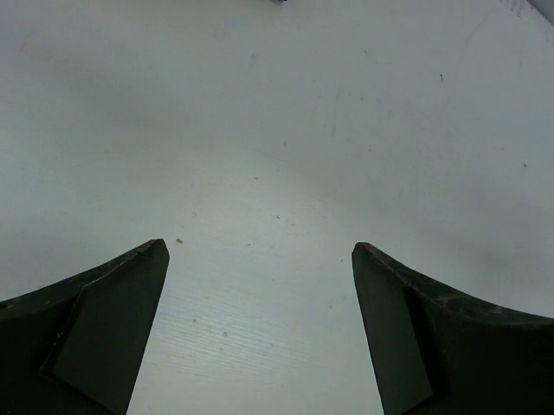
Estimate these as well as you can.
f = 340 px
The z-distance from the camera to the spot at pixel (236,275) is 35.1cm.
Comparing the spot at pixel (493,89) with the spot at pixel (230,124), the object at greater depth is the spot at pixel (493,89).
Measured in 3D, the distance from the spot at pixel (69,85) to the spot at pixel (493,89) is 55.5cm.
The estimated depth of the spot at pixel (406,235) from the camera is 43.4cm.
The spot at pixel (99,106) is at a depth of 30.7cm.
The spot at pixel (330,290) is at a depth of 39.1cm.
